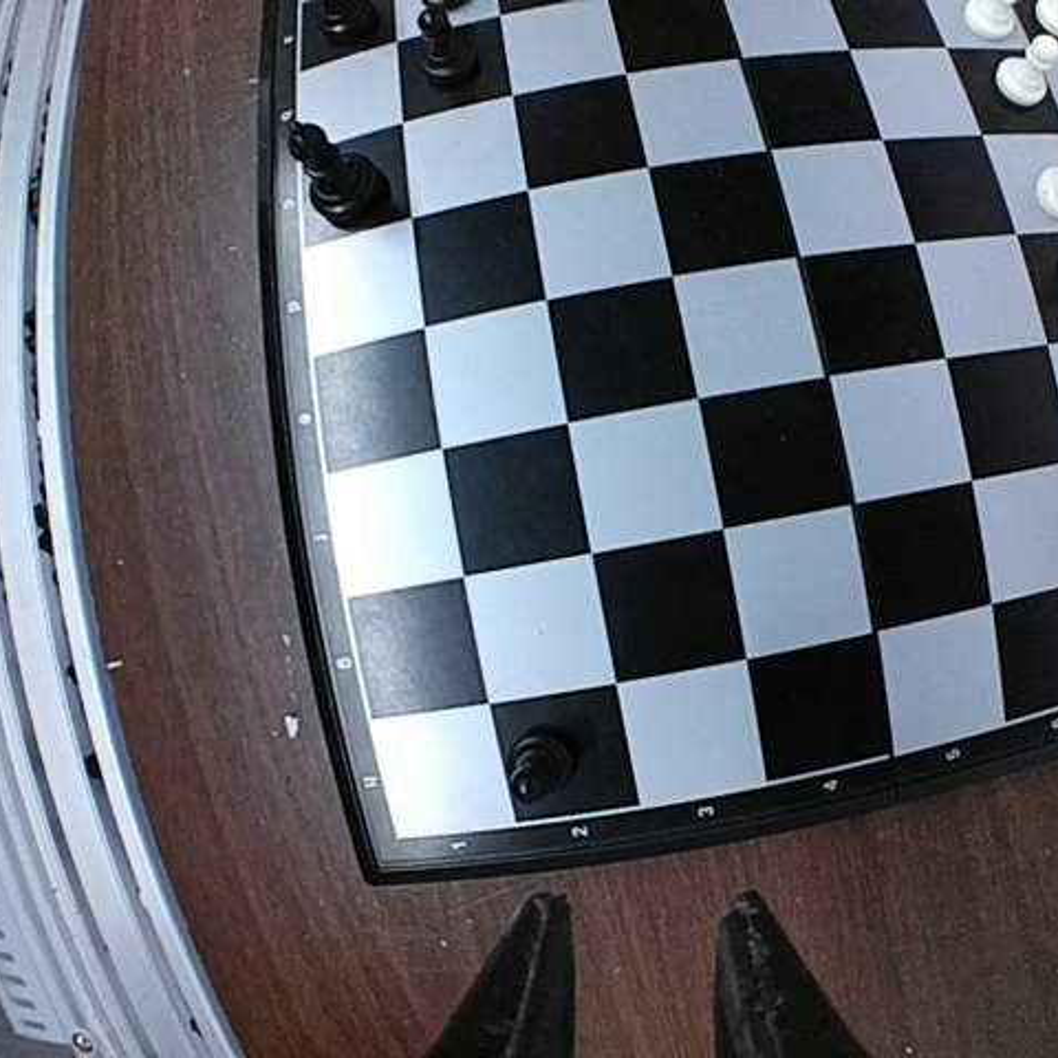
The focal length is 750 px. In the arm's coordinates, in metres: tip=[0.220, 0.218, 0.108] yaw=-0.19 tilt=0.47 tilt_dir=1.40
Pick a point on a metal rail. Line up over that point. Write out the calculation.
Metal rail: at (3, 552)
Going straight down, the gripper lands at: (644, 770)
Offset right in the picture ≈ -0.224 m
Offset up in the picture ≈ 0.055 m
Picture right, in the arm's axes = (cos(yaw), sin(yaw)) = (cos(-0.19), sin(-0.19)) = (0.982, -0.189)
Picture up, in the arm's axes = (-sin(yaw), cos(yaw)) = (0.189, 0.982)
Move = offset right * picture right + offset up * picture up = -0.224 * (0.982, -0.189) + 0.055 * (0.189, 0.982) = (-0.210, 0.096) m
Goal = tip + move = (0.220, 0.218) + (-0.210, 0.096) = (0.010, 0.314) m
Distance to move = sqrt((-0.210)^2 + 0.096^2) = 0.231 m
Lined up already (within 0.02 m)? 0.231 >= 0.02, so no
